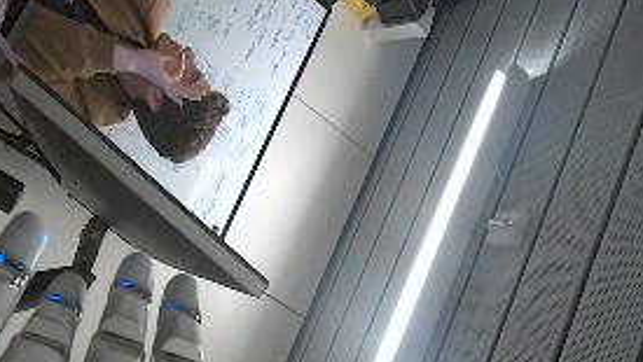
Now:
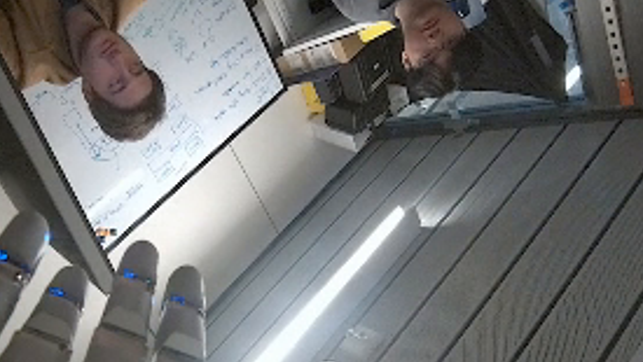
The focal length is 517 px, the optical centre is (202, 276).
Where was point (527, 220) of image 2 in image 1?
out of view
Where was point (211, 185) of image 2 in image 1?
[290, 141]
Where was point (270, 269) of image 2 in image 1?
[378, 196]
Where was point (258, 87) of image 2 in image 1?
[301, 23]
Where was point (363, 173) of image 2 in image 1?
[441, 54]
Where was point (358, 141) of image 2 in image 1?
[424, 23]
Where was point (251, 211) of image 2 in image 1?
[337, 147]
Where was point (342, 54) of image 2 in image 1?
out of view
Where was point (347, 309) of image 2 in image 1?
[478, 201]
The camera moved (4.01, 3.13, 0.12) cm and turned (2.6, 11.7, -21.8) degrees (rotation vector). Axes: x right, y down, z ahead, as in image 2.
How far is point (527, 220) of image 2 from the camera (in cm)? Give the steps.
In image 1: out of view, so can't triangulate
Estimated depth ≈ 192.4 cm
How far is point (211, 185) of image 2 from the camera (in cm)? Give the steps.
In image 1: (290, 141)
Lens distortion: small, but non-square pixels can throw off triangulation
Estimated depth ≈ 255.3 cm
